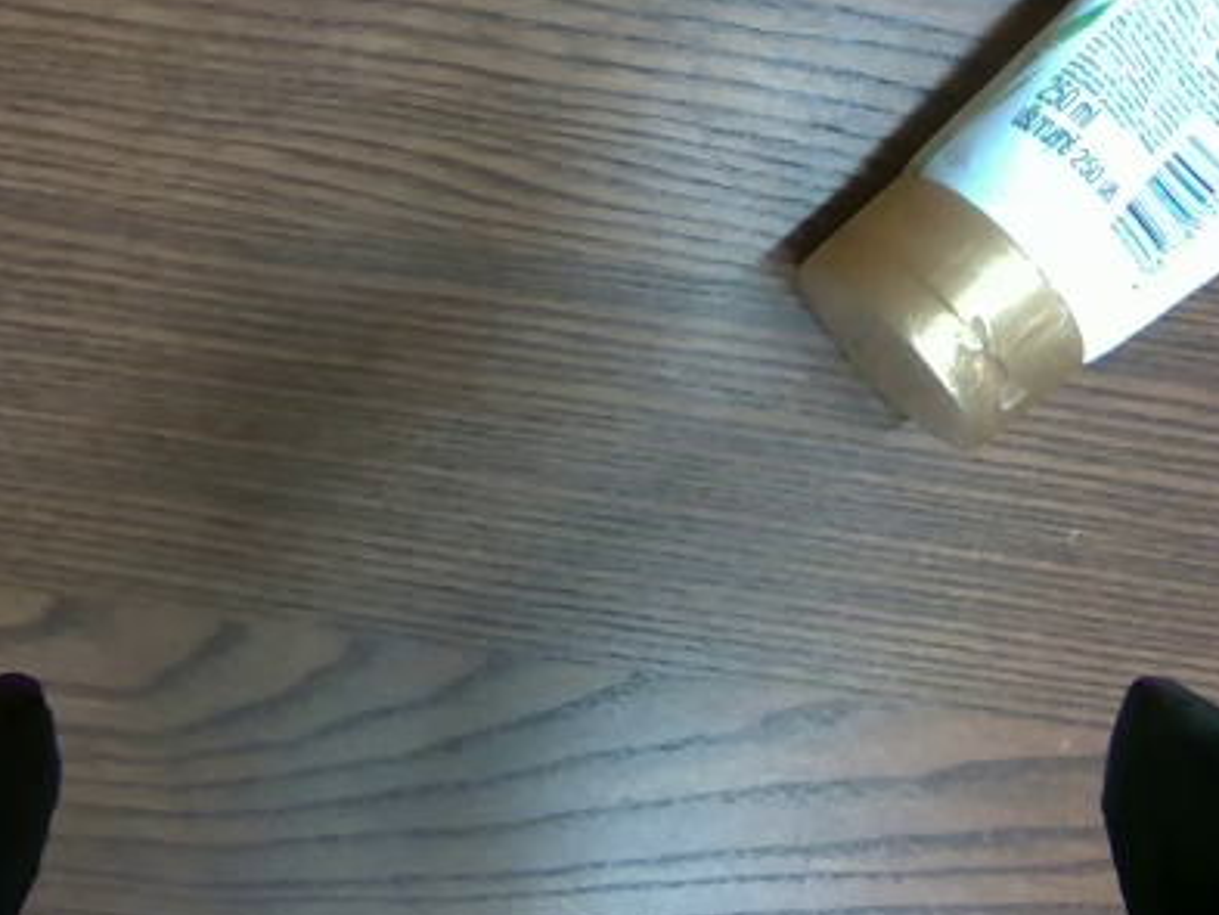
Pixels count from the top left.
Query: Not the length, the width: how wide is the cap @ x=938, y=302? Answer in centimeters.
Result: 4.6
